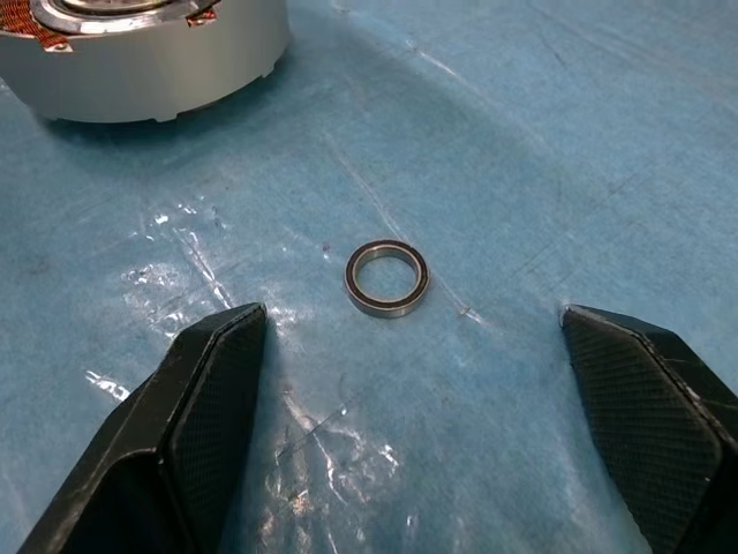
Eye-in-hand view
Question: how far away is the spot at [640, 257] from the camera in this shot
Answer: ~0.11 m.

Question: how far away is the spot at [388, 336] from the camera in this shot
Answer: ~0.10 m.

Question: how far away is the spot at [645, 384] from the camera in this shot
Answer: ~0.07 m.

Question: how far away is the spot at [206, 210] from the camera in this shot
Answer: ~0.12 m.

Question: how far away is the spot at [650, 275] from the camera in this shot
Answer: ~0.11 m.

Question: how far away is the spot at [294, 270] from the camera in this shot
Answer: ~0.11 m.

